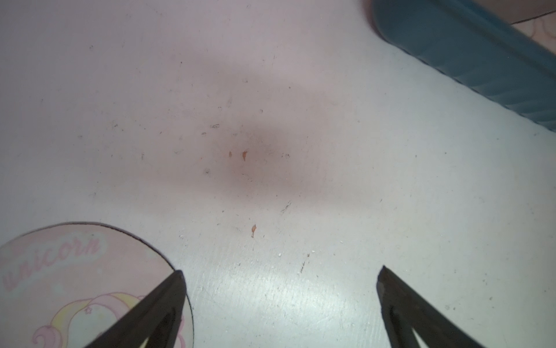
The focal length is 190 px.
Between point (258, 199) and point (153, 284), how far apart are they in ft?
0.355

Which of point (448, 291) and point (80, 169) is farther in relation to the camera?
point (448, 291)

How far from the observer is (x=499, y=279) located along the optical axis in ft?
0.696

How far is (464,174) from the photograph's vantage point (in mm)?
210

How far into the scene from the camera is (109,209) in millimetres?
158

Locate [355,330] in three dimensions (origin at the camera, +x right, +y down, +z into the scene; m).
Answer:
(0.073, 0.144, 0.186)

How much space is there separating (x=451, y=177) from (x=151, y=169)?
11.59 inches

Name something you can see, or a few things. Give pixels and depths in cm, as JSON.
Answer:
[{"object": "pink coaster", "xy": [75, 271], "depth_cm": 15.4}]

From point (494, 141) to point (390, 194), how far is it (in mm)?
140

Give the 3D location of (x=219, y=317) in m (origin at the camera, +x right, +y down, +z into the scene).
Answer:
(-0.052, 0.119, 0.169)

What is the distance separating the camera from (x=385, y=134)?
19.7cm

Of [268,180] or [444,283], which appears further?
[444,283]

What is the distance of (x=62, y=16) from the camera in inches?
6.20

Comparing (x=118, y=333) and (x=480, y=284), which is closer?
(x=118, y=333)

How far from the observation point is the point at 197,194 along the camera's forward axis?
0.554 feet

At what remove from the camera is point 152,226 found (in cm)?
16.3

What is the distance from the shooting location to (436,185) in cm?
20.4

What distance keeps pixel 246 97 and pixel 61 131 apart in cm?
14.9
